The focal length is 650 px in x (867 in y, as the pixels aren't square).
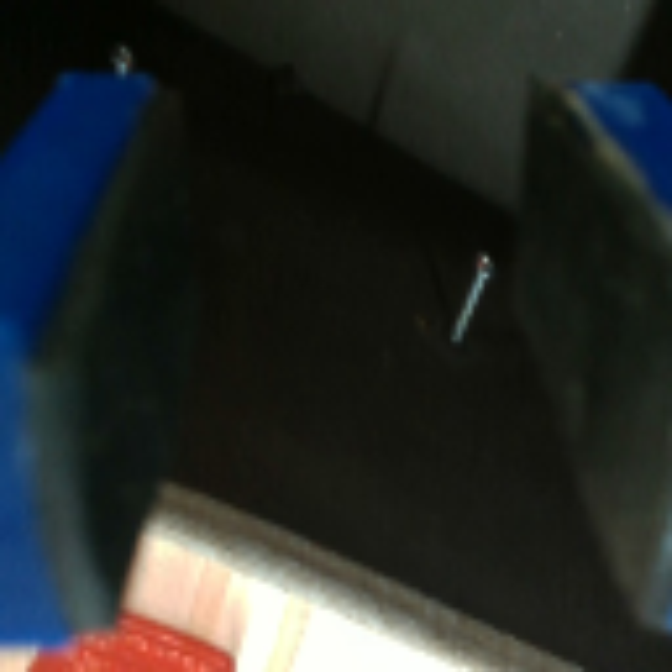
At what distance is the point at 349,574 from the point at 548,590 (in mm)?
60

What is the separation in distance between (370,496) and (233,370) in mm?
45

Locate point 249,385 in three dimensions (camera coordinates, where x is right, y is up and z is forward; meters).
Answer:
(-0.024, -0.010, 0.175)

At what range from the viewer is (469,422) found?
202mm

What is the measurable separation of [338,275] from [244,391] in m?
0.059

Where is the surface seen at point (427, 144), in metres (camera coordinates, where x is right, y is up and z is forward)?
(0.040, 0.063, 0.287)

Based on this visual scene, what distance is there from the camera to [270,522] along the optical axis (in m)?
0.151

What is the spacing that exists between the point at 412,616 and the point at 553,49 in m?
0.198

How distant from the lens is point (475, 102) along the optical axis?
0.281 meters

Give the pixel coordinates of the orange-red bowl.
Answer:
[133,648]

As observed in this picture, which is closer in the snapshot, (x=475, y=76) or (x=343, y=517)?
(x=343, y=517)

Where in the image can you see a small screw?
[475, 296]

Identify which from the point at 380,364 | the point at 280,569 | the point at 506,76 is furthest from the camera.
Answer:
the point at 506,76

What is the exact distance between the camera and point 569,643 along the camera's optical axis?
0.167m

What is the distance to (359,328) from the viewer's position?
0.207 metres

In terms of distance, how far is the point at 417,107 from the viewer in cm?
28.2

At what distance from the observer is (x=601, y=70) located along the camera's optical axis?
0.274 metres

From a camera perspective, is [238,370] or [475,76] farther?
[475,76]

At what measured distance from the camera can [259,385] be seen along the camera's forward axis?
0.176 metres
